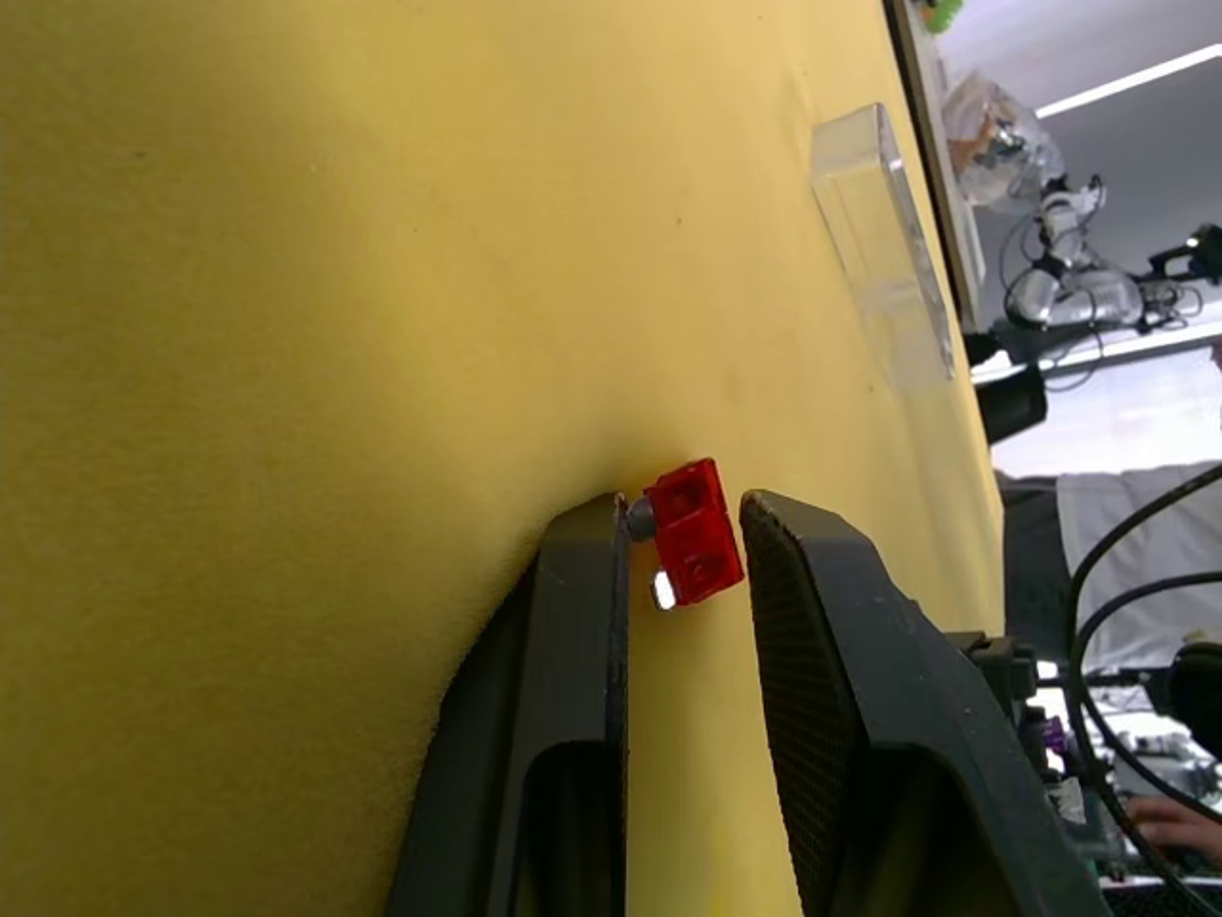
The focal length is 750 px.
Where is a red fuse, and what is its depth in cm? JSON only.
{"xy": [692, 530], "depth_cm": 9.8}
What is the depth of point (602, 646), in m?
0.07
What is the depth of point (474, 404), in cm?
8.1
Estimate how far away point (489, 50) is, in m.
0.10
